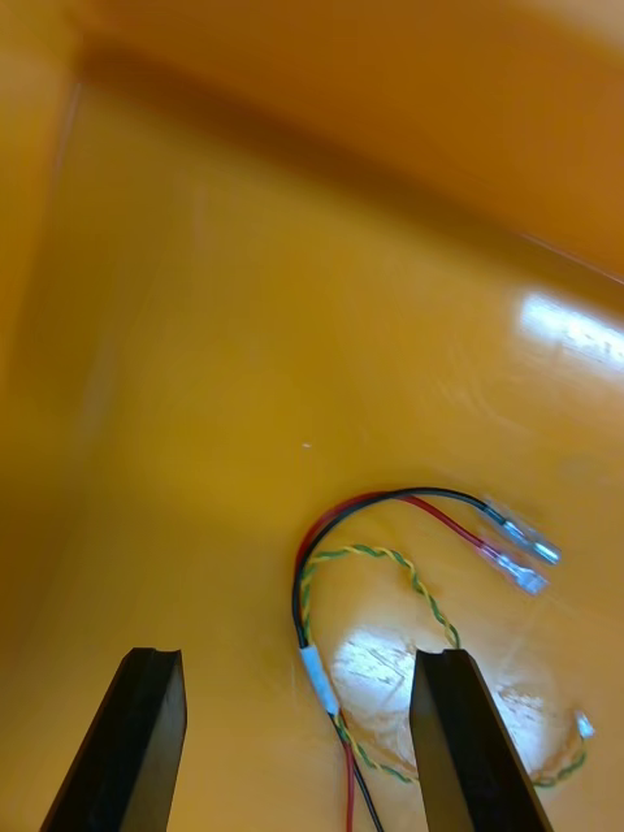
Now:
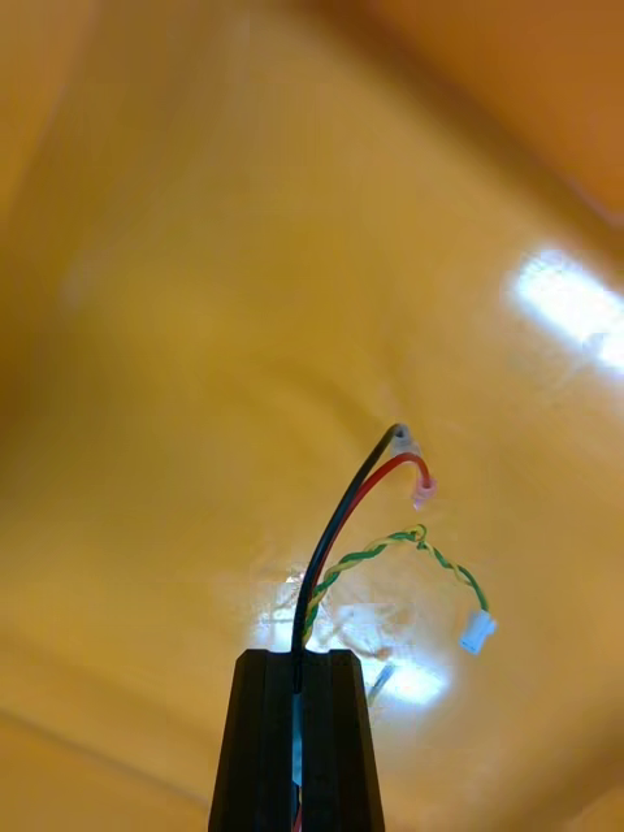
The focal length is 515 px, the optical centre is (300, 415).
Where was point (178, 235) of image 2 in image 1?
[173, 408]
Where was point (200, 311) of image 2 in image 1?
[211, 479]
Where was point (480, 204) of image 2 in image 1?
[492, 311]
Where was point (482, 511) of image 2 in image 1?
[567, 629]
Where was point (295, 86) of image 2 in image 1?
[267, 235]
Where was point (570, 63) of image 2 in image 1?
[558, 150]
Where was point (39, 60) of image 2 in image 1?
[0, 269]
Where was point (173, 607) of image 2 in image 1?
[241, 788]
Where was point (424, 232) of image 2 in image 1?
[437, 351]
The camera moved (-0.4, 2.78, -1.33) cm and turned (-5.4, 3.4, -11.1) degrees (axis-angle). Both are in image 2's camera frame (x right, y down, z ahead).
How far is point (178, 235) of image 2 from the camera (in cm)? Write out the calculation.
Same point in image 1: (173, 408)
Lens distortion: small
Corrected for the turn = (173, 408) rotated by (5.4, -3.4, 11.1) degrees = (148, 331)
Parallax in y = 331 - 235 = 96 px
Pixels from centre = 331 - 415 = -84 px
Depth = (focal length * move down - pixels from centre * move ahead) / parallax = (515 * 2.78 - (-84) * (-1.33)) / 96 = (1431.7 - 111.72) / 96 = 1319.98 / 96 = 13.7 cm
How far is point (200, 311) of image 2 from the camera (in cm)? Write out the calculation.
Same point in image 1: (211, 479)
Lens distortion: small
Corrected for the turn = (211, 479) rotated by (5.4, -3.4, 11.1) degrees = (174, 410)
Parallax in y = 410 - 311 = 99 px
Pixels from centre = 410 - 415 = -5 px
Depth = (focal length * move down - pixels from centre * move ahead) / parallax = (515 * 2.78 - (-5) * (-1.33)) / 99 = (1431.7 - 6.65) / 99 = 1425.05 / 99 = 14.4 cm
